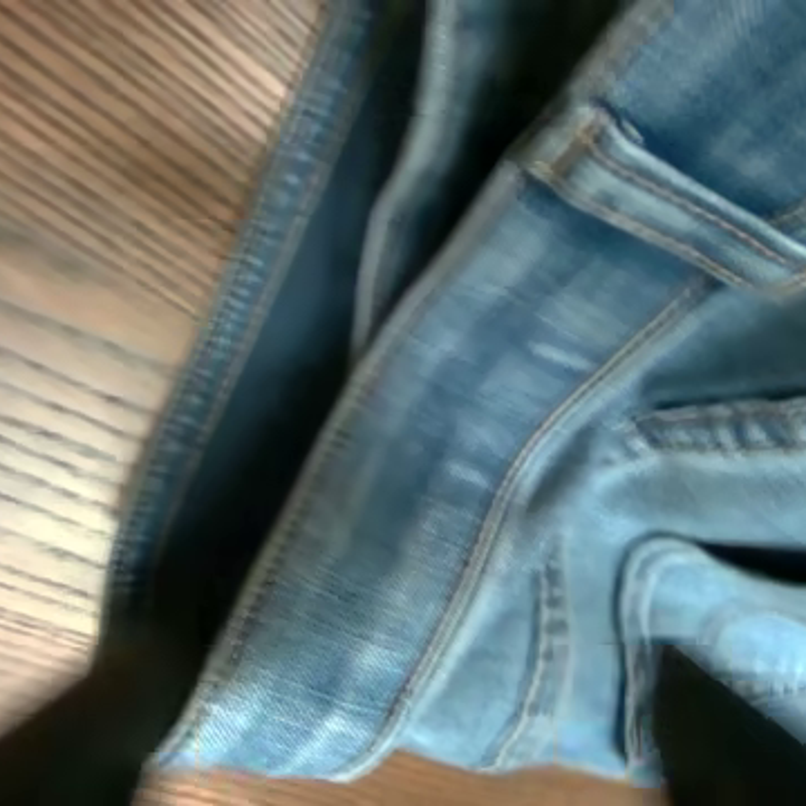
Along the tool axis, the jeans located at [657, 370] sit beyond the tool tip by 0.072 metres.
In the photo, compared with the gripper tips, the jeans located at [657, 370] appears higher.
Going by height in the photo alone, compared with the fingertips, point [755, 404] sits higher.
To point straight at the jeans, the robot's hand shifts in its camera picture up.
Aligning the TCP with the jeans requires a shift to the right.
